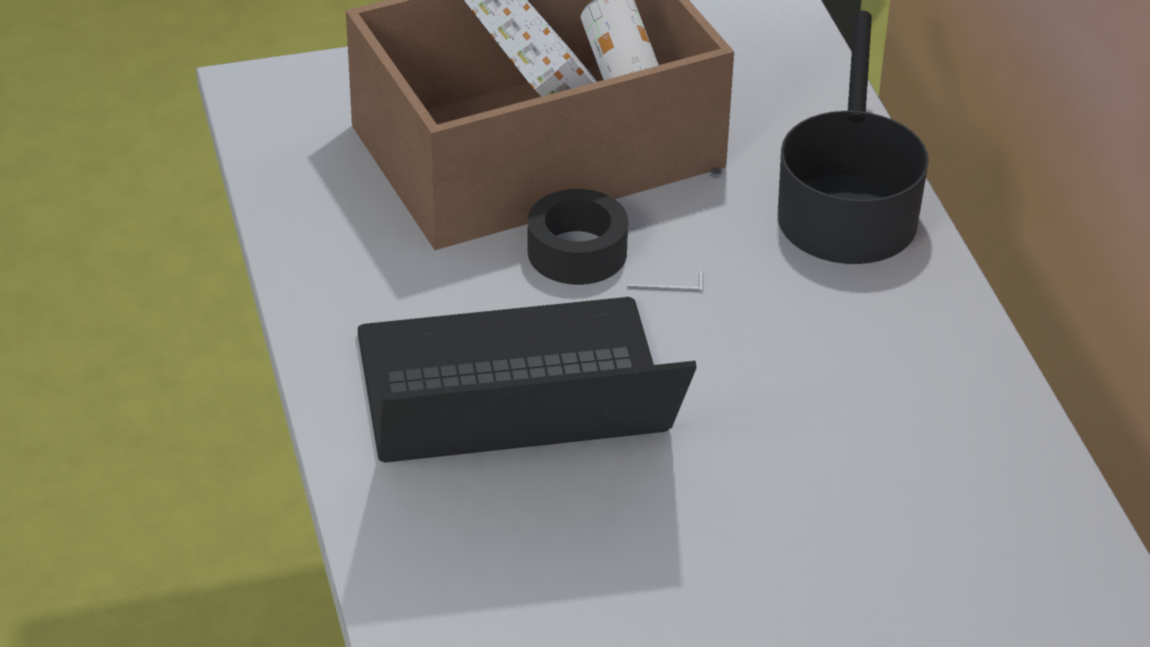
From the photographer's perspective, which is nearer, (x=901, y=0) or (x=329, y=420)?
(x=329, y=420)

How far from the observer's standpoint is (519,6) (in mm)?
2979

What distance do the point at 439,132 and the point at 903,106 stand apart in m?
0.862

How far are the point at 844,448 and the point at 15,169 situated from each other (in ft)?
6.796

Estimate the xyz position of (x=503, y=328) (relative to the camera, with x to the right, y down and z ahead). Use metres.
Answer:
(-0.079, 0.005, 2.826)

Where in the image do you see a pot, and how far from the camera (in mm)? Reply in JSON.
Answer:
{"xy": [852, 172], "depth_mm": 3052}

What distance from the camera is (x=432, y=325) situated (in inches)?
111.33

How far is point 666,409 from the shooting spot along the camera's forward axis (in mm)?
2652

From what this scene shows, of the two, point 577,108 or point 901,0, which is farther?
point 901,0

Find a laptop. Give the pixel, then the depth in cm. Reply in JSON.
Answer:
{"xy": [522, 401], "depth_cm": 255.9}

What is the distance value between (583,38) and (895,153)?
433mm

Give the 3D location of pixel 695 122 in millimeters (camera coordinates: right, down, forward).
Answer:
(142, -236, 2999)

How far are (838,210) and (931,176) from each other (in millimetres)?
541

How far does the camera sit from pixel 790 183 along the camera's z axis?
114.79 inches

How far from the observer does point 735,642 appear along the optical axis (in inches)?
98.59

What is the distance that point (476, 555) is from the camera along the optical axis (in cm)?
258.5

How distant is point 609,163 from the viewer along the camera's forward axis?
2.979 m

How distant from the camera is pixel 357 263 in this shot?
2923mm
